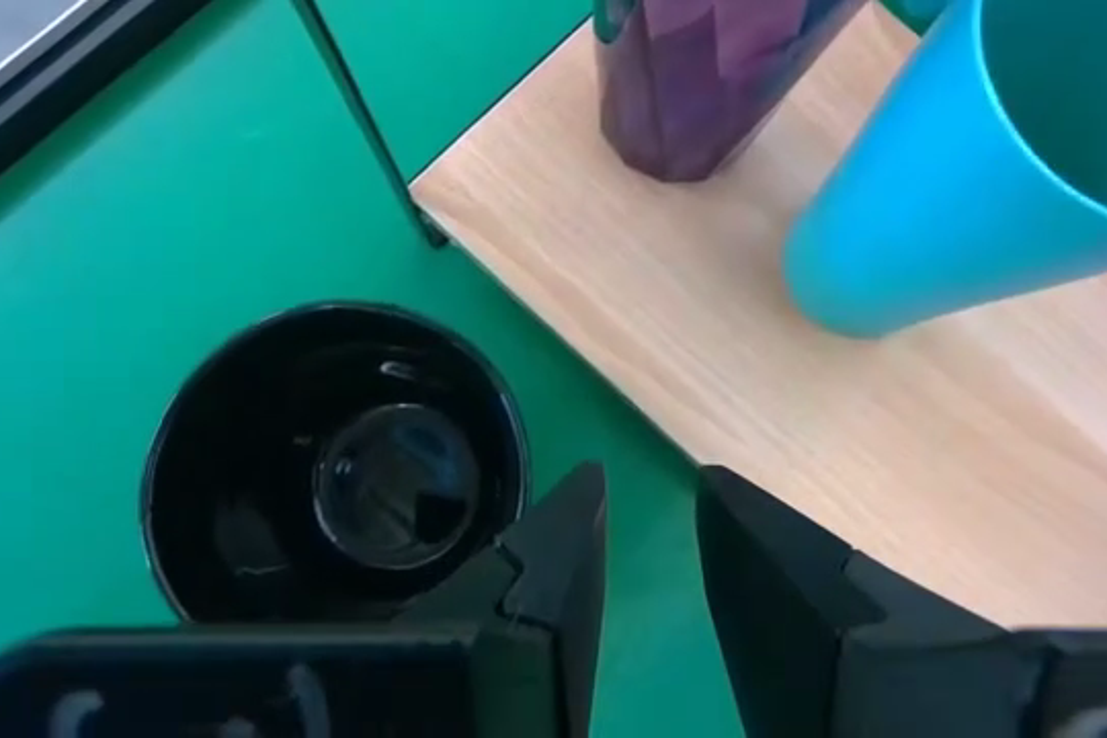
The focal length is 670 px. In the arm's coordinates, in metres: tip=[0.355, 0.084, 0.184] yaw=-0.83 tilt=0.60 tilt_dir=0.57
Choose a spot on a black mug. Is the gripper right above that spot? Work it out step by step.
Black mug: pixel (339, 493)
Where the gripper would land: (584, 515)
Offset right in the picture ~ -0.095 m
Offset up in the picture ~ 0.010 m
Picture right, in the arm's axes = (cos(yaw), sin(yaw)) = (cos(-0.83), sin(-0.83)) = (0.675, -0.738)
Picture up, in the arm's axes = (-sin(yaw), cos(yaw)) = (0.738, 0.675)
Move = offset right * picture right + offset up * picture up = -0.095 * (0.675, -0.738) + 0.010 * (0.738, 0.675) = (-0.057, 0.077) m
New position = tip + move = (0.355, 0.084) + (-0.057, 0.077) = (0.298, 0.161) m
Distance to move = sqrt((-0.057)**2 + 0.077**2) = 0.096 m
Lined up (within 0.02 m)? 0.096 >= 0.02, so no
